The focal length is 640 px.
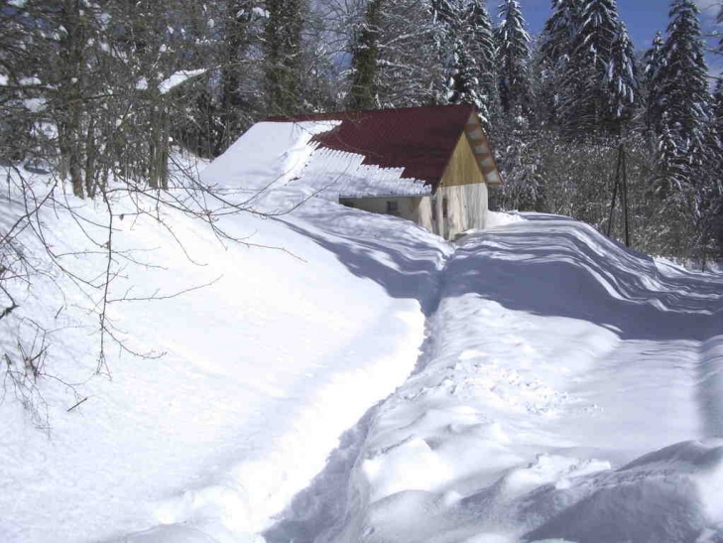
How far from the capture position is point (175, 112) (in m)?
6.24

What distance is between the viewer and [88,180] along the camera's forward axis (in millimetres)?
7514

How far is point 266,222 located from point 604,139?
109 feet

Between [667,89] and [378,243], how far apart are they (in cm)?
3387

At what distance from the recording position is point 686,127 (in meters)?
42.3

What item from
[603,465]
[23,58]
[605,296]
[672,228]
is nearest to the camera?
[603,465]

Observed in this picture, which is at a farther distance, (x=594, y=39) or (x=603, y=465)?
(x=594, y=39)

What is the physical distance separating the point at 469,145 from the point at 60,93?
73.0 ft

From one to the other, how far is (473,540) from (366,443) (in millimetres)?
2507

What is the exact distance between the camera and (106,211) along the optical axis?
777 cm

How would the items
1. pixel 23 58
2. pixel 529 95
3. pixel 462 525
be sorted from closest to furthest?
pixel 462 525 < pixel 23 58 < pixel 529 95

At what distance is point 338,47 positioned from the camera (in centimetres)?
1719

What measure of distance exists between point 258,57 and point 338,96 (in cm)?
205

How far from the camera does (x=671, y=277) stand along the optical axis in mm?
23085

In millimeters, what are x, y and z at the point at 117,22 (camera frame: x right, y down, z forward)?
(-2110, -2153, 5556)

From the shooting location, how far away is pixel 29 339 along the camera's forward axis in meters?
5.17

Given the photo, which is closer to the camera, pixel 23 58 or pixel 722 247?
pixel 23 58

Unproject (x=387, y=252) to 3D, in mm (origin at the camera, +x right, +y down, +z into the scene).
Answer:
(636, -465, 15812)

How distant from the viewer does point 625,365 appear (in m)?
8.46

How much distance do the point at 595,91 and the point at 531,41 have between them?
843 centimetres

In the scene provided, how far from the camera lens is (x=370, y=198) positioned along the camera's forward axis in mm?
21515

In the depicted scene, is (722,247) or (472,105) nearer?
(472,105)

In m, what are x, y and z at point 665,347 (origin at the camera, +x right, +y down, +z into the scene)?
(4.78, 1.20, 10.07)
